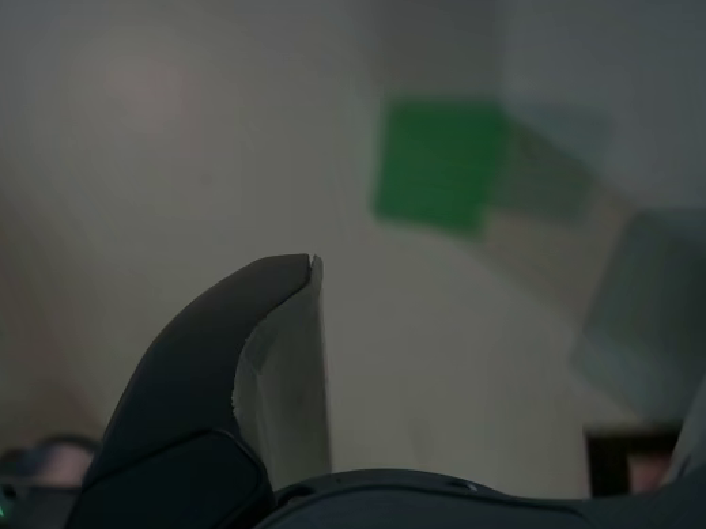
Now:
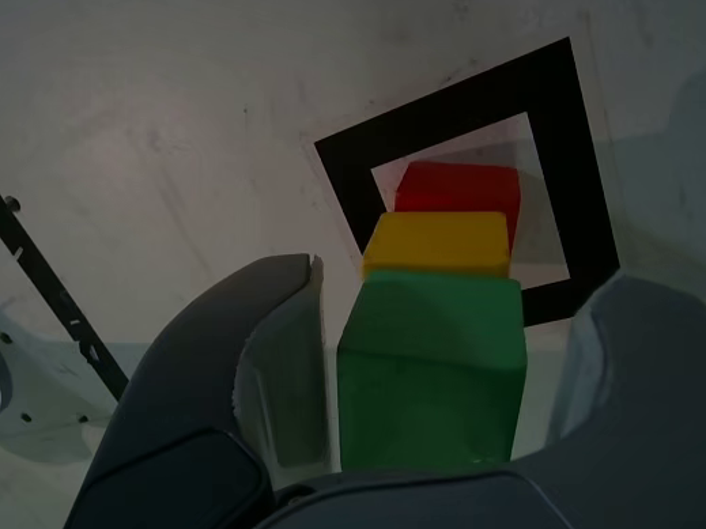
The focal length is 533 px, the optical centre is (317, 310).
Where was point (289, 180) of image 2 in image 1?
[547, 464]
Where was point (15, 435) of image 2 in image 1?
out of view
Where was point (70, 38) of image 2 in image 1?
[379, 315]
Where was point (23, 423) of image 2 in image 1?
out of view
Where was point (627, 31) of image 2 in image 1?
out of view
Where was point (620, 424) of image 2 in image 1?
on the gripper
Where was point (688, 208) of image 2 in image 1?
out of view
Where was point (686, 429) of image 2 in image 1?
on the gripper
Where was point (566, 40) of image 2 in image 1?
out of view
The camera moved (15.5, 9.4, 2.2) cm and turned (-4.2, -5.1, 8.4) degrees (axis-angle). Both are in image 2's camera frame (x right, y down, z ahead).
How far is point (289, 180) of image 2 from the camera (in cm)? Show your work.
In image 1: (547, 464)
Lens distortion: small
With the camera's turn undone = (547, 464) rotated by (4.2, 5.1, -8.4) degrees = (619, 389)
Disparity in x = 619 − 289 = 330 px
Pixels from centre = 619 − 317 = 302 px
Depth = (focal length × move right − pixels from centre × move ahead) / disparity = (533 × 15.5 − 302 × 2.2) / 330 = (8261.5 − 664.4) / 330 = 7597.1 / 330 = 23.0 cm
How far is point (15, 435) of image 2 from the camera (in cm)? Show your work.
In image 1: out of view, so can't triangulate
Estimated depth ≈ 39.0 cm
